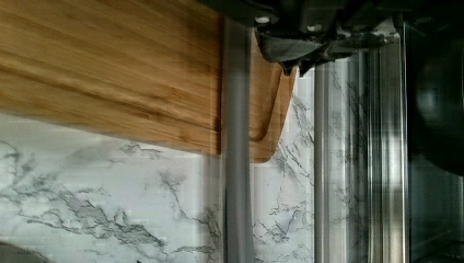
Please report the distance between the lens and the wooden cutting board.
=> The wooden cutting board sits about 18.2 centimetres away.
